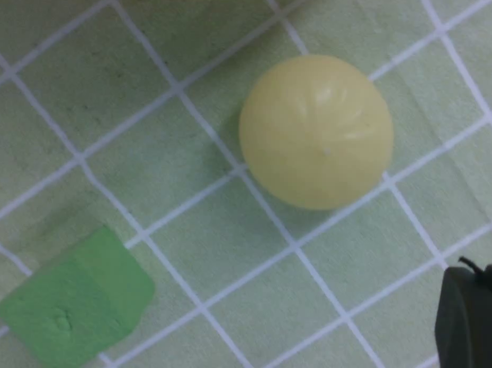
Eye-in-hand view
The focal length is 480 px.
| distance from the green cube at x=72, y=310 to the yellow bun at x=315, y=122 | 0.106 meters |
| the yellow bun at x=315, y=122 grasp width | 0.052 meters |
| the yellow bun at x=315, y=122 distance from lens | 0.155 meters |
